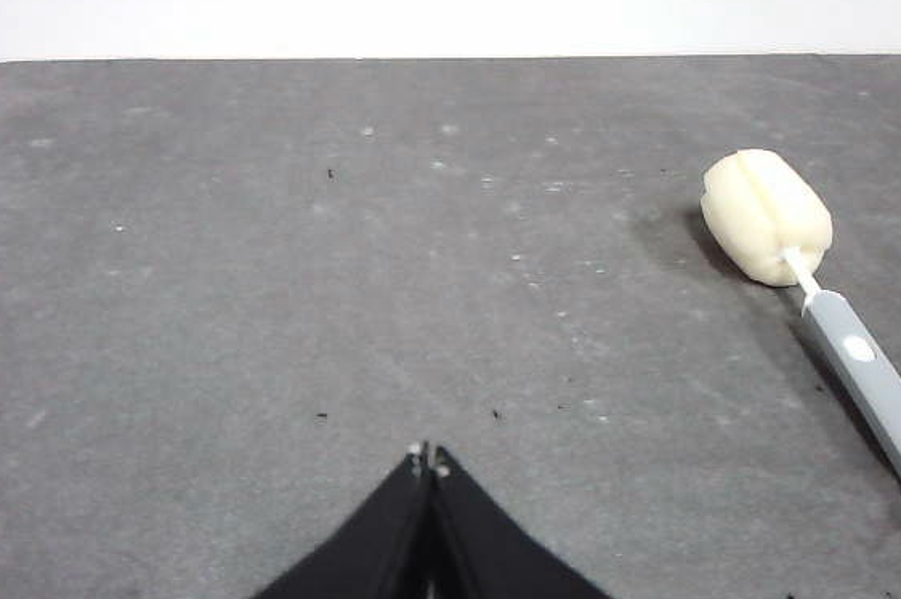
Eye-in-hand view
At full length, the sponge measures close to 77 mm.
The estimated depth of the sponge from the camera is 373 mm.
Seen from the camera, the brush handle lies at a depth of 282 mm.
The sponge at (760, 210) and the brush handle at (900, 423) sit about 133 mm from each other.
